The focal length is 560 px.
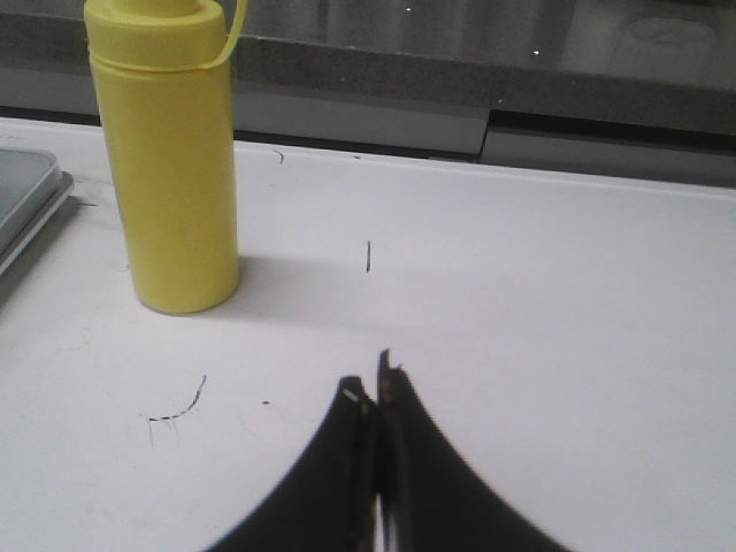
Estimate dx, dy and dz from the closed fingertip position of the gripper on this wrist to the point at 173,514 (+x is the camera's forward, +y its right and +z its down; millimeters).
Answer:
(121, -83, 73)

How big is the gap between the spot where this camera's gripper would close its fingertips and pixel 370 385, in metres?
0.014

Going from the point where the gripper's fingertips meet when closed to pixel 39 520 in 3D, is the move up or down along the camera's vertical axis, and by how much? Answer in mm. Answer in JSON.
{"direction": "down", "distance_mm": 72}

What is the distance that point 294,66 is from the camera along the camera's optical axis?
0.484m

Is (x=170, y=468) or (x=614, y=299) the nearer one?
(x=170, y=468)

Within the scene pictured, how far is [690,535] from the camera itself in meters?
0.253

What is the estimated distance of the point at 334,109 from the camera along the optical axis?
1.687 ft

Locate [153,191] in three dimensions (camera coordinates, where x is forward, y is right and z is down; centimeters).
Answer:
(27.4, -10.2, -3.4)

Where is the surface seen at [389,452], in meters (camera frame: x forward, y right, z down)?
(0.087, 0.004, 0.029)

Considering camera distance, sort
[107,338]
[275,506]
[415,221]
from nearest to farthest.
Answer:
1. [275,506]
2. [107,338]
3. [415,221]

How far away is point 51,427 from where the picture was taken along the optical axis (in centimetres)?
26.5

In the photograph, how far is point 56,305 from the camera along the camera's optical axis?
33.0 cm

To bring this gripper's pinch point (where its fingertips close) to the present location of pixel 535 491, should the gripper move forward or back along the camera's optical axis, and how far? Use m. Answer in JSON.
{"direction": "forward", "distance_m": 0.147}

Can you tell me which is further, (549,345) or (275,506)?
(549,345)

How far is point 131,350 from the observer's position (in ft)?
1.009

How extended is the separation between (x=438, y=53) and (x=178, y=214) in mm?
304

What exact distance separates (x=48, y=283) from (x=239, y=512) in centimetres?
19.6

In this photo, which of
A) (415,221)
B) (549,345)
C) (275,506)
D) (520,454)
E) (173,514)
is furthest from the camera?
(415,221)

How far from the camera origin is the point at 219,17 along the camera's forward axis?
0.818ft

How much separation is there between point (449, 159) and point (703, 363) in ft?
0.938

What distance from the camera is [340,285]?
0.371 meters

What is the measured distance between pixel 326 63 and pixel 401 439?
44.4 centimetres

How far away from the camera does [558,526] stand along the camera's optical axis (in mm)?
251

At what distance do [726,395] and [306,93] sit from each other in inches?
15.14

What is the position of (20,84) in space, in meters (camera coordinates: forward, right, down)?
(0.506, -0.305, -0.158)

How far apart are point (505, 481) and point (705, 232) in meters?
0.327

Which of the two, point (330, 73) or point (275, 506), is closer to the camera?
point (275, 506)
